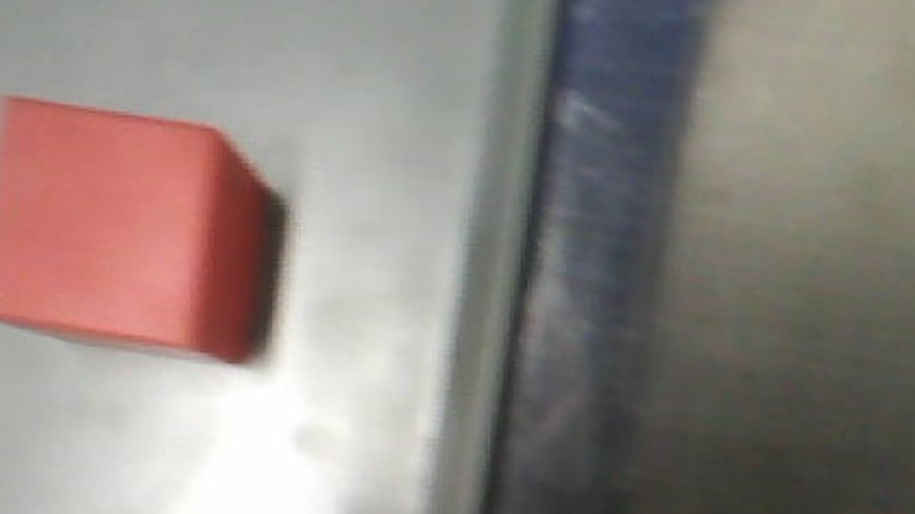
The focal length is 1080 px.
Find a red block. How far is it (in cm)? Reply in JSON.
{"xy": [127, 221], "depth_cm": 16.6}
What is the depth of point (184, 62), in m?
0.206
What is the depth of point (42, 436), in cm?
20.5
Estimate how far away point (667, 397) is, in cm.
20.2
